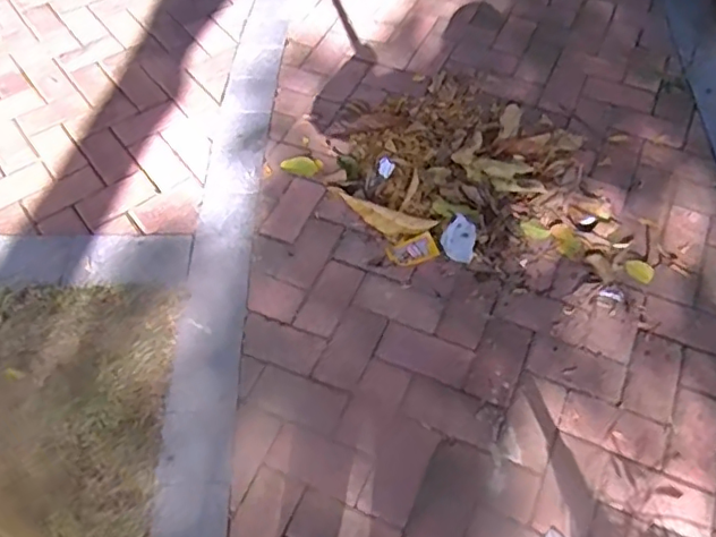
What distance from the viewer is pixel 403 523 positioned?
1.20 m

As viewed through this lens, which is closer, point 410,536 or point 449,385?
point 410,536

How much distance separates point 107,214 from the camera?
62.75 inches

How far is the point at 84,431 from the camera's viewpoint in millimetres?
1300

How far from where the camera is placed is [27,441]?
1.29m

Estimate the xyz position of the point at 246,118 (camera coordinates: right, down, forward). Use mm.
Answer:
(-319, -429, 1823)

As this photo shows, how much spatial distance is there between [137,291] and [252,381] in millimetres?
370

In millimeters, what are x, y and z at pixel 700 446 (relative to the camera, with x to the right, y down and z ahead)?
(663, 345, 1268)

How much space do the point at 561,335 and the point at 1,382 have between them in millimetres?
1212

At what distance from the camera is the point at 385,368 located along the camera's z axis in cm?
137.8

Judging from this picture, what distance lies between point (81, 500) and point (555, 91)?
1.60 m

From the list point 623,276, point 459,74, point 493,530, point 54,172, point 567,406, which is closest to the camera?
point 493,530

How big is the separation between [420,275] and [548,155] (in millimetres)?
504

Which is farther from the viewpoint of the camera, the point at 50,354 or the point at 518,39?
the point at 518,39

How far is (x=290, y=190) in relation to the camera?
1.66 metres

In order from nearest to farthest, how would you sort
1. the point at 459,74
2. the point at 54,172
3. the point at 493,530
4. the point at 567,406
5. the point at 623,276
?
1. the point at 493,530
2. the point at 567,406
3. the point at 623,276
4. the point at 54,172
5. the point at 459,74

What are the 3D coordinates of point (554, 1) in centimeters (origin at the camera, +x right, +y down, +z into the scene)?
(65.4, -88.9, 214.8)

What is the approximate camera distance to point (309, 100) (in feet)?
6.13

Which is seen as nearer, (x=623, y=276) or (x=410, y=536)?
(x=410, y=536)

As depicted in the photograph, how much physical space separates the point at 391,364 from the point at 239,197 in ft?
2.00

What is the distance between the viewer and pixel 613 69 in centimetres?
194.3

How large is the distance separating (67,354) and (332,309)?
59.5cm

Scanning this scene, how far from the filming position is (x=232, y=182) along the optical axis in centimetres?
168.7
